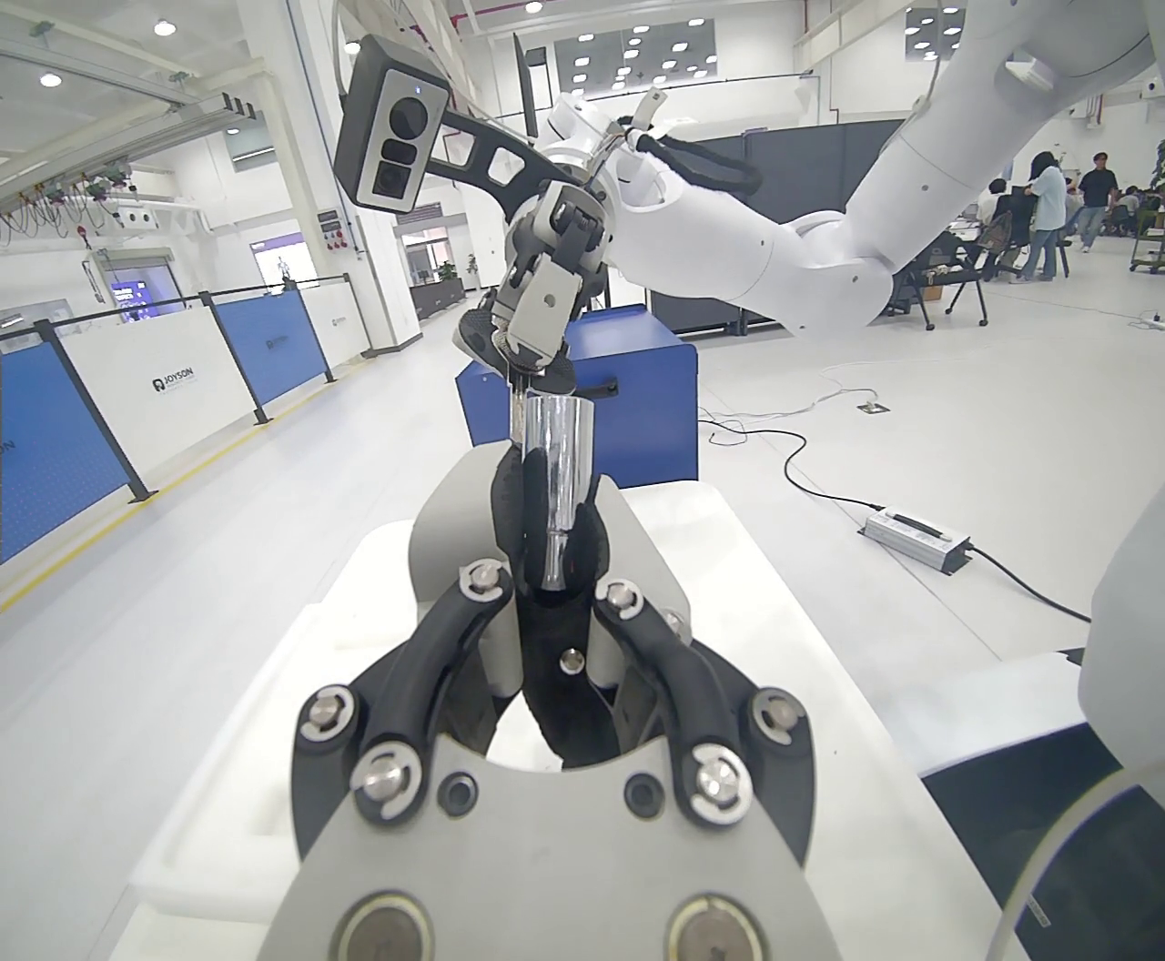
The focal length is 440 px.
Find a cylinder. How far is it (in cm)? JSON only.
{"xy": [560, 425], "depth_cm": 11.7}
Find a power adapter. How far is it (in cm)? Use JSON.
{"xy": [940, 549], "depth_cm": 123.6}
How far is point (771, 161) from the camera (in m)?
3.170
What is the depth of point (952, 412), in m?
2.131
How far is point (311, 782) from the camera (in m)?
0.062
